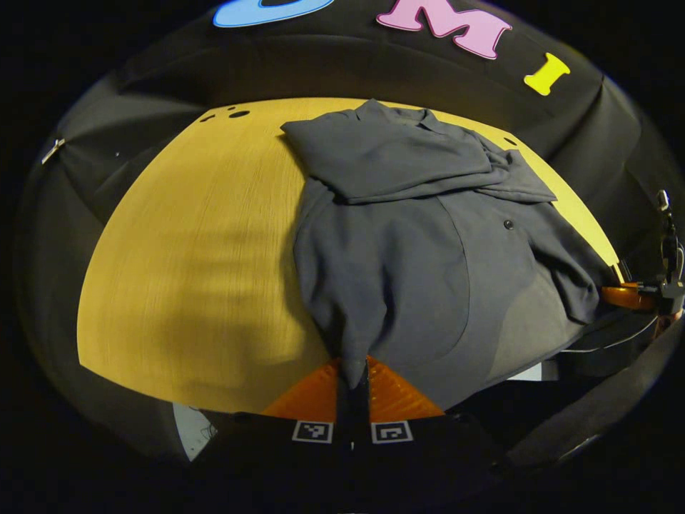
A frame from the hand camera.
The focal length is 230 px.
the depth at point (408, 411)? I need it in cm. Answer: 7.5 centimeters
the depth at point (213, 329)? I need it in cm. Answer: 16.8 centimeters
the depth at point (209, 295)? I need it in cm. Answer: 18.6 centimeters
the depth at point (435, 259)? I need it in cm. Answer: 20.6 centimeters
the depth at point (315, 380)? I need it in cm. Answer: 10.7 centimeters
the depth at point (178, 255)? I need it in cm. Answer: 20.7 centimeters
